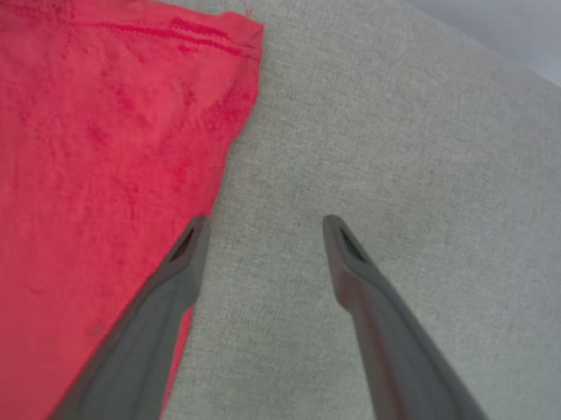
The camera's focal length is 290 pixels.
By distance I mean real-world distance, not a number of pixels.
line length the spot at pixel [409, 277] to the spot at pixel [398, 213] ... 1.8 inches
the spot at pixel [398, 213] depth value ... 7.5 inches
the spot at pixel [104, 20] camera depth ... 5.4 inches
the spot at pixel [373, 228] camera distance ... 7.4 inches
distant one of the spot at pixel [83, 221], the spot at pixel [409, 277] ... the spot at pixel [409, 277]
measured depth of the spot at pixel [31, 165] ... 5.3 inches
